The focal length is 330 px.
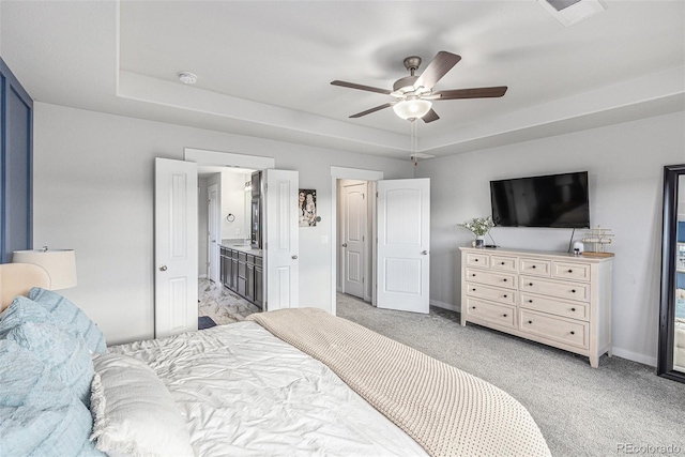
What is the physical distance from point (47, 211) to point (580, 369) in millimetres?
5021

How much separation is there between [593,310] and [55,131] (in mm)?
5219

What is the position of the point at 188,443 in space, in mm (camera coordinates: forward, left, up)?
(1057, 495, -693)

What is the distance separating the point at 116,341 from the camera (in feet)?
10.3

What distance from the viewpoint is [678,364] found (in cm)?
297

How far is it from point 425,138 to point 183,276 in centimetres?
367

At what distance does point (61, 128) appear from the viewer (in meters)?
2.91

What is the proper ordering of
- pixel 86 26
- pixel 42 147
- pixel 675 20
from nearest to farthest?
pixel 86 26
pixel 675 20
pixel 42 147

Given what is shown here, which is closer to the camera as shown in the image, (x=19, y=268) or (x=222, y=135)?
(x=19, y=268)

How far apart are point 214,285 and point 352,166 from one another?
411 cm

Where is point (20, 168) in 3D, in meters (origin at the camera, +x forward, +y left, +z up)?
(2.44, 2.39, 0.45)

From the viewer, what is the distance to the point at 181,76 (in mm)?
2805

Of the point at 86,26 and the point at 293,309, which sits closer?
the point at 86,26

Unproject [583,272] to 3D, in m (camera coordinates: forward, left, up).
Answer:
(3.24, -2.38, -0.43)

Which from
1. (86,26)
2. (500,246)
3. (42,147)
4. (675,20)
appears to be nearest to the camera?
(86,26)

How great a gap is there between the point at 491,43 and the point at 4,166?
3.27 metres

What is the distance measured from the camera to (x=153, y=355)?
1.84 metres

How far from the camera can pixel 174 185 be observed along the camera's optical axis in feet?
10.9

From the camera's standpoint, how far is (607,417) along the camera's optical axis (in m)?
2.31

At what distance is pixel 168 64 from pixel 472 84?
2.58 m

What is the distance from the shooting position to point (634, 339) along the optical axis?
332cm

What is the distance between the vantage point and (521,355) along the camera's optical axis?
11.0 ft

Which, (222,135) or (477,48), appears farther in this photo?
(222,135)
